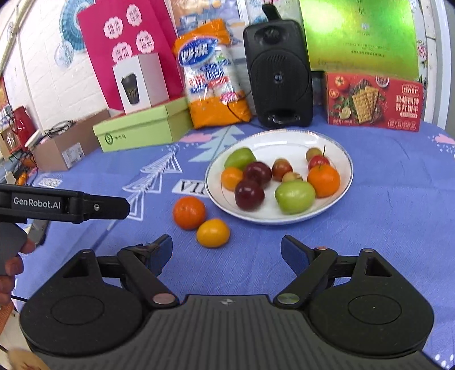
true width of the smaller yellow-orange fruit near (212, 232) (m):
0.04
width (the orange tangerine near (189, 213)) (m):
0.04
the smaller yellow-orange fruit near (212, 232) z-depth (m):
0.21
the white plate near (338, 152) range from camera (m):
0.27
